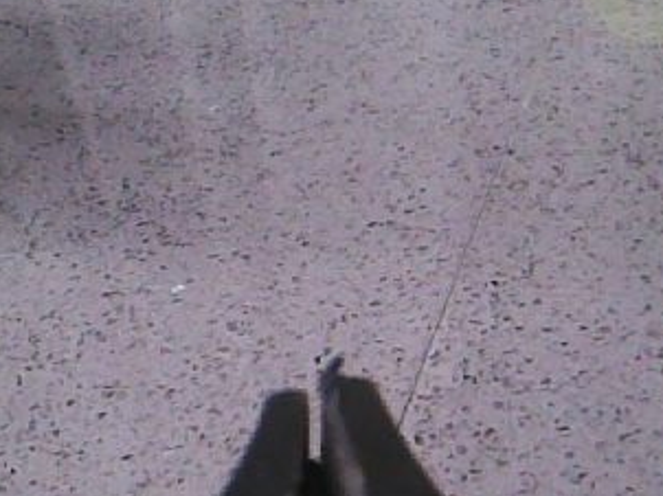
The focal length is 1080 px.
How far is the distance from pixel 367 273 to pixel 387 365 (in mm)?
36

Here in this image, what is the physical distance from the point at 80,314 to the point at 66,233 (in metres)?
0.04

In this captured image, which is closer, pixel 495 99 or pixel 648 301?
pixel 648 301

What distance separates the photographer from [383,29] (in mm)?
427

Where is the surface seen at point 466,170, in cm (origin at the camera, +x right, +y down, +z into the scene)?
(4.5, -2.6, 36.0)

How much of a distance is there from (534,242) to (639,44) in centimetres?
11.9

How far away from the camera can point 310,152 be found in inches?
14.66

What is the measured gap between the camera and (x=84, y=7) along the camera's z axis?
451mm

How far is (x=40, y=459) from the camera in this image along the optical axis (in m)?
0.28

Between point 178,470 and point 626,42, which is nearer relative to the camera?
point 178,470

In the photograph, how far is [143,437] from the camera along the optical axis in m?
0.29

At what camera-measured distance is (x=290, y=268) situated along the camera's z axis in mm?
331

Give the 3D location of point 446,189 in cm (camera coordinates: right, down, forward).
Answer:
(3.8, -1.9, 35.4)

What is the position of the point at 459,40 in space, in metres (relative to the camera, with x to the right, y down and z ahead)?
(0.050, -0.081, 0.418)

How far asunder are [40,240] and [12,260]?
1.1 cm

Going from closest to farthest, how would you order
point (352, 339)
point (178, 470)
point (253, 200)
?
1. point (178, 470)
2. point (352, 339)
3. point (253, 200)

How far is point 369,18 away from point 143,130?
0.356ft

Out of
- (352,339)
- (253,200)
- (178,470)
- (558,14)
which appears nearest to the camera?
(178,470)

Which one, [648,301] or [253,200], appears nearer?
[648,301]

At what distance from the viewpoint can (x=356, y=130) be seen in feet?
1.24

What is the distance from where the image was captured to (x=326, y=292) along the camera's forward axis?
322 millimetres

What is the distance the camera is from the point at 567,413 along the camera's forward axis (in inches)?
11.32

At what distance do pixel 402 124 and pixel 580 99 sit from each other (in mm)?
64
